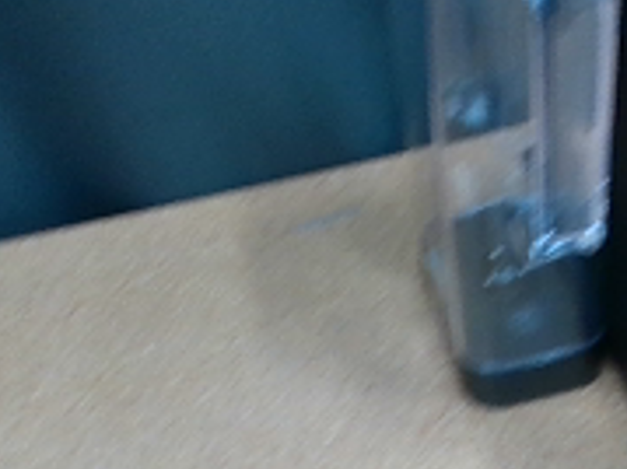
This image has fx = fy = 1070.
Checking: how far is point (464, 208) from my camera right now?
Answer: Point (464, 208) sits about 45.3cm away.
Depth to point (362, 306), please.
Answer: I'd estimate 60.5cm.
How far off is point (590, 351) from whoever took this picture?
Answer: Somewhere near 52.6cm.
Point (334, 379) vs point (481, 5): is the first one farther from the camera?
Answer: Yep.
Camera distance of point (348, 239)?
Answer: Roughly 64.6cm from the viewpoint.
What distance separates point (590, 152) from the camera?
Answer: Its depth is about 37.7cm.
How long would a straight line from point (464, 208) to point (481, 5) be?
Answer: Approximately 10.2cm.
